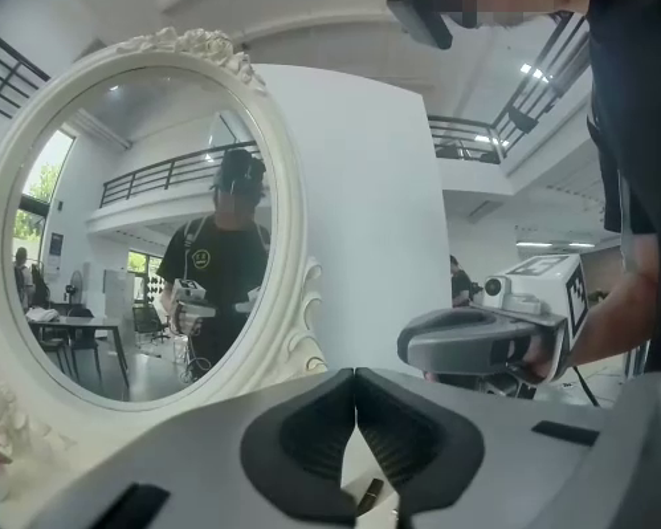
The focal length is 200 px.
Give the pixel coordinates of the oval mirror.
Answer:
[135, 215]

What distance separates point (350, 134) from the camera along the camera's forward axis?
737 millimetres

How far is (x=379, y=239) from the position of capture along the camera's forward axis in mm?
660

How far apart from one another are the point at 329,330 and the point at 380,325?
0.555 feet

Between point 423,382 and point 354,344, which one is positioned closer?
point 423,382

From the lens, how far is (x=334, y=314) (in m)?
0.635

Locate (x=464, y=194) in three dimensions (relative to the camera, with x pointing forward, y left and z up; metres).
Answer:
(2.437, -1.894, 1.034)

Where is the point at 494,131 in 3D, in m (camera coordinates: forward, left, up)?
(2.453, -2.766, 2.350)

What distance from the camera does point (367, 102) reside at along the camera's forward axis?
29.96 inches

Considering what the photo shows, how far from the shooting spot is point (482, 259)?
10.492 feet

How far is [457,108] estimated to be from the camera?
8.072 feet

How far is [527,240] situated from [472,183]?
242.6 cm

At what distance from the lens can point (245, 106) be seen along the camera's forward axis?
1.101 ft

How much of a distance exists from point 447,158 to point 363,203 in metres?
2.680

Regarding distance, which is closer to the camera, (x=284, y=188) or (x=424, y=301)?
(x=284, y=188)

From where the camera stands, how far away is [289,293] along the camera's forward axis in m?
0.331

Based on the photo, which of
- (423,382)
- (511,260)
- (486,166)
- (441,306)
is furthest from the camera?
(511,260)

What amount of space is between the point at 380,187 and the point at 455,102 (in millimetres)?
3423
